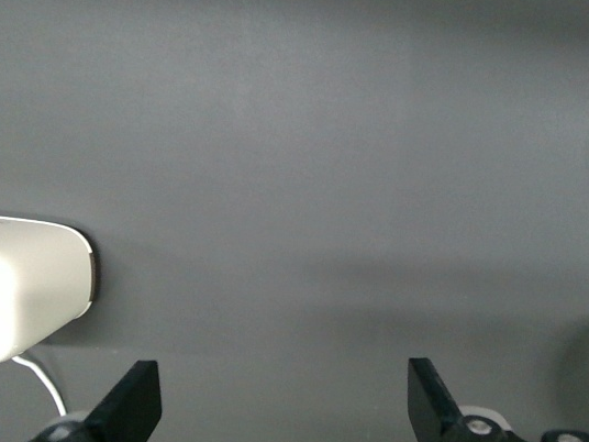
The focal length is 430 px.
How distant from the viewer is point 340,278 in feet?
1.903

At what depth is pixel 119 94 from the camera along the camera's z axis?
559 millimetres

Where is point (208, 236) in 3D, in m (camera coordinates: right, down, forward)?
(-0.116, 0.022, 0.582)

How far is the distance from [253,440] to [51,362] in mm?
317

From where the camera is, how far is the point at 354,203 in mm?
562

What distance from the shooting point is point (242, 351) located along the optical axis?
607 mm

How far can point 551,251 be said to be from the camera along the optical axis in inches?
21.87

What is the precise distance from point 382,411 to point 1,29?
72.3 centimetres

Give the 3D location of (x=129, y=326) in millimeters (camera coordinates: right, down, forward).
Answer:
(-235, 149, 611)

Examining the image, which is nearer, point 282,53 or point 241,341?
point 282,53

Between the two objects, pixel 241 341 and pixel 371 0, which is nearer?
pixel 371 0

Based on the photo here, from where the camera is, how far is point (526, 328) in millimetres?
574

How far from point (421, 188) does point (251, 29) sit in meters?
0.296

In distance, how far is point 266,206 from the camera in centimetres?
57.0

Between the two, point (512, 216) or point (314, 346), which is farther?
point (314, 346)

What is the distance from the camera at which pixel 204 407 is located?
0.625 meters

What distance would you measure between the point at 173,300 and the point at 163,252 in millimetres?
70

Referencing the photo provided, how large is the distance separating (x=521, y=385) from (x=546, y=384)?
0.036 metres

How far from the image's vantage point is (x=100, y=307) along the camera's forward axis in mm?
609

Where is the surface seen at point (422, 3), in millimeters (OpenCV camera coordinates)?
(157, -267, 517)

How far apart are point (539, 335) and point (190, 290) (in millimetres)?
490
